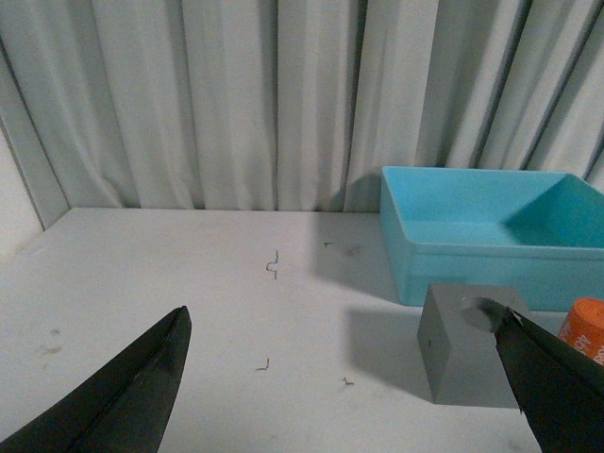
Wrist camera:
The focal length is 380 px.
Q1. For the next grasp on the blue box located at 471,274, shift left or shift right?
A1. right

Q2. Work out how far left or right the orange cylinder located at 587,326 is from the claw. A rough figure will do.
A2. right: 0.26 m

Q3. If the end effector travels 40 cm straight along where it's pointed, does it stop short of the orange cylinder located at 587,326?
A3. nope

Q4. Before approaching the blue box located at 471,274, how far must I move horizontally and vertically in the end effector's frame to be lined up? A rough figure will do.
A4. right: 0.19 m; down: 0.19 m

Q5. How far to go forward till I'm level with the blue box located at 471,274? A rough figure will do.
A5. around 0.28 m

